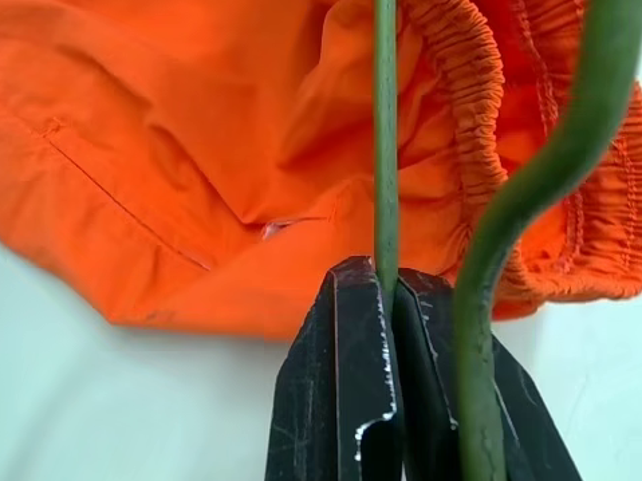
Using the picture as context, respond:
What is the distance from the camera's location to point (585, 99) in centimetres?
4.8

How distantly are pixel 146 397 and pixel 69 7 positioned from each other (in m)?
0.140

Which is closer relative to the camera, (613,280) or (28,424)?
(613,280)

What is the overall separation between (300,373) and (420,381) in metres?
0.015

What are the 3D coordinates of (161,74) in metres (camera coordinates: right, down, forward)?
(-0.056, -0.059, 0.190)

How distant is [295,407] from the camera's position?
0.202 ft

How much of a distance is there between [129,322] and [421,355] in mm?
134

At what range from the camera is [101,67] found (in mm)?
190

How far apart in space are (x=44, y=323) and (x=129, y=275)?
0.034 m

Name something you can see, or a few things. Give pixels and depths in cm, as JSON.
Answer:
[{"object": "waistband", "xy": [465, 60], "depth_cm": 10.9}]

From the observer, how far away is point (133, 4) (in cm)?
19.9

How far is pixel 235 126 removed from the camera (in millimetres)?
194

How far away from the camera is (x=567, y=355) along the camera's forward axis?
20.5 cm

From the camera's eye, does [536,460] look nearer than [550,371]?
Yes

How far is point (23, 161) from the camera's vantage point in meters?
0.178

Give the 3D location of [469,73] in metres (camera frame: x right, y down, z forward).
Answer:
(0.031, -0.035, 0.110)

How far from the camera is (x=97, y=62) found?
190 millimetres

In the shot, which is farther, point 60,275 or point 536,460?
point 60,275
